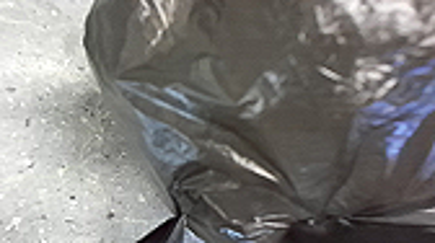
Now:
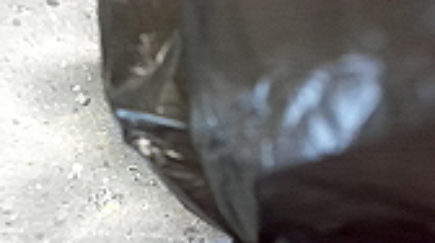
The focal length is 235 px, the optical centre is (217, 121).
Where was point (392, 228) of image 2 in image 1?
out of view
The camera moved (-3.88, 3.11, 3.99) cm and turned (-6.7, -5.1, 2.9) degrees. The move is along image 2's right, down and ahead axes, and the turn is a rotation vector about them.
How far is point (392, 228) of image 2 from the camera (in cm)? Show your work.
Match in image 1: out of view, so can't triangulate
Depth by eye ≈ 10.9 cm
